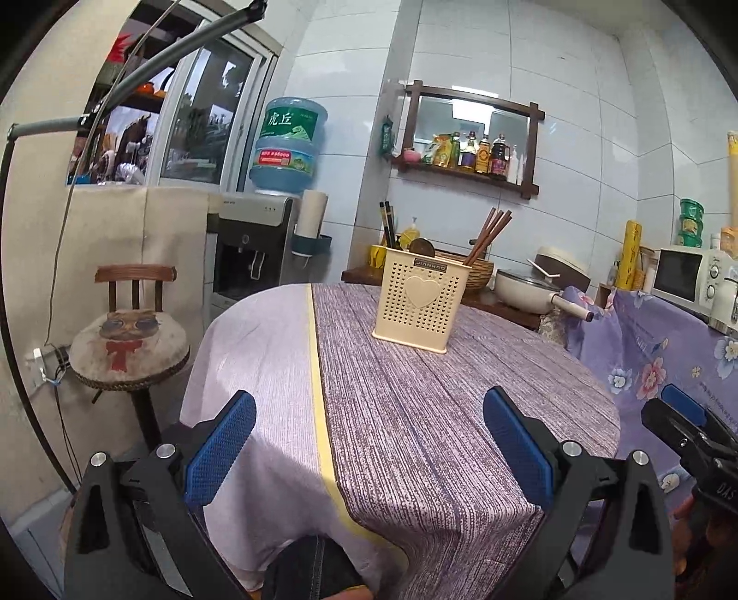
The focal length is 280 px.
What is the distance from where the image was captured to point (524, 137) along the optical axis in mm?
1131

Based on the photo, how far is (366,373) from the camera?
0.362 metres

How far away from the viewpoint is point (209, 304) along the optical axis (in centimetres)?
103.8

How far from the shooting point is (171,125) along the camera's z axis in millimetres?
618

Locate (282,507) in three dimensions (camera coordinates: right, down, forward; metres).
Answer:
(-0.084, 0.190, 0.215)

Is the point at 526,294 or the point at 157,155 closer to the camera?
the point at 157,155

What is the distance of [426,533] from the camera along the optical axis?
6.67 inches

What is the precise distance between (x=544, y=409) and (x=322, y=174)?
1.134 meters

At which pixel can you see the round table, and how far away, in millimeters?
[416, 415], 288 millimeters

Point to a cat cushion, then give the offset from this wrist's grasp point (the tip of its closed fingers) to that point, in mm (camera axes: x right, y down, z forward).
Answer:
(130, 347), offset (-496, 43, 296)

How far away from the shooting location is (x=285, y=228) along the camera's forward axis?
0.909m

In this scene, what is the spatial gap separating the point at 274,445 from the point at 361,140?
1.138 m

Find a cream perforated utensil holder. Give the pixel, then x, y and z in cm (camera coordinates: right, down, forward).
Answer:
(421,300), at (8.3, -1.5, 45.1)

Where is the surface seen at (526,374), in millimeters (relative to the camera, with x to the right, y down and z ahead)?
(274, 113, 433)

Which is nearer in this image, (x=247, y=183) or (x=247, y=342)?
(x=247, y=342)

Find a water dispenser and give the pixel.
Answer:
(272, 221)

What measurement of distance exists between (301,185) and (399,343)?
813 millimetres

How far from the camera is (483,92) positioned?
1.121m

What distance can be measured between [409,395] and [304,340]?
18.4cm

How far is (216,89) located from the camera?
2.495ft

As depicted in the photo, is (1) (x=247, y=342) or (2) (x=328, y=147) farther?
(2) (x=328, y=147)
